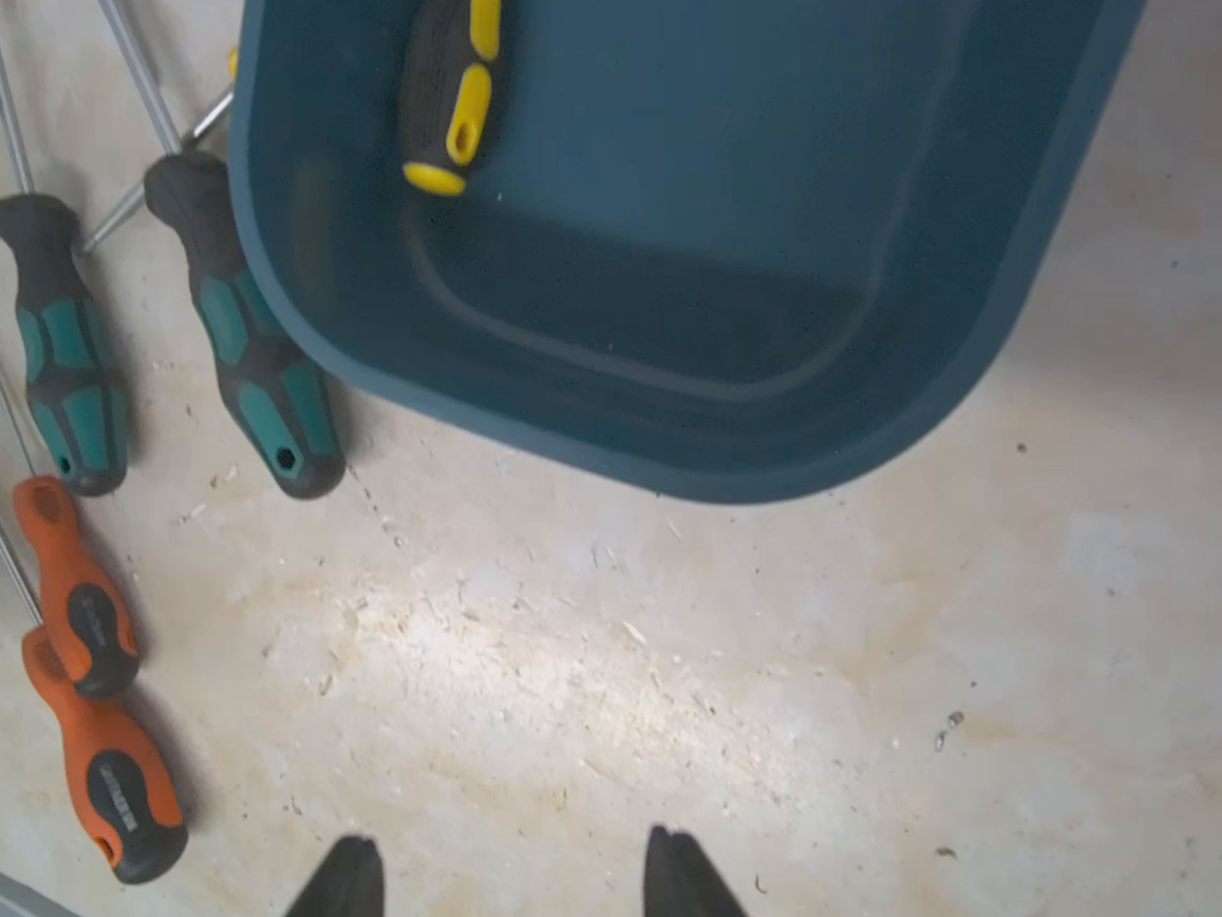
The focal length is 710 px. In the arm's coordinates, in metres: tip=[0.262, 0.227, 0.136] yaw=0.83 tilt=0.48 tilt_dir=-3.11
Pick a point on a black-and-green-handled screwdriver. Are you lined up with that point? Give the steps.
Black-and-green-handled screwdriver: at (68, 347)
Going straight down, the gripper lands at: (662, 571)
Gap right in the picture ≈ -0.202 m
Gap up in the picture ≈ 0.061 m
Picture right, in the arm's axes = (cos(yaw), sin(yaw)) = (cos(0.83), sin(0.83)) = (0.675, 0.738)
Picture up, in the arm's axes = (-sin(yaw), cos(yaw)) = (-0.738, 0.675)
Move = gap right × picture right + gap up × picture up = -0.202 × (0.675, 0.738) + 0.061 × (-0.738, 0.675) = (-0.181, -0.108) m
Goal = tip + move = (0.262, 0.227) + (-0.181, -0.108) = (0.081, 0.119) m
Length of the move = √((-0.181)² + (-0.108)²) = 0.211 m
Lined up (within 0.02 m)? 0.211 ≥ 0.02, so no
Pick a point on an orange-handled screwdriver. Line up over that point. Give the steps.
Orange-handled screwdriver: at (117, 774)
Going straight down, the gripper lands at: (662, 571)
Gap right in the picture ≈ -0.191 m
Gap up in the picture ≈ -0.084 m
Picture right, in the arm's axes = (cos(yaw), sin(yaw)) = (cos(0.83), sin(0.83)) = (0.675, 0.738)
Picture up, in the arm's axes = (-sin(yaw), cos(yaw)) = (-0.738, 0.675)
Move = gap right × picture right + gap up × picture up = -0.191 × (0.675, 0.738) + (-0.084) × (-0.738, 0.675) = (-0.067, -0.198) m
Goal = tip + move = (0.262, 0.227) + (-0.067, -0.198) = (0.195, 0.029) m
Length of the move = √((-0.067)² + (-0.198)²) = 0.209 m
Already lined up (within 0.02 m)? 0.209 ≥ 0.02, so no
